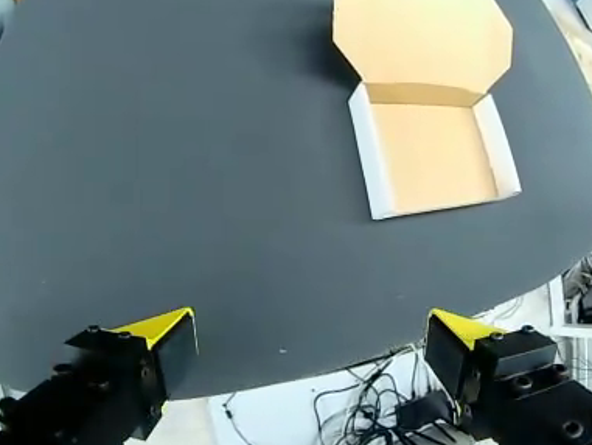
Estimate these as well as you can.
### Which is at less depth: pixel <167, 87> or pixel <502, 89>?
Pixel <167, 87>.

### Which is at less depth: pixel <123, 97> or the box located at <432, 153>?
Pixel <123, 97>.

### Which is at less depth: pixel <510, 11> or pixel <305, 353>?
Pixel <305, 353>.

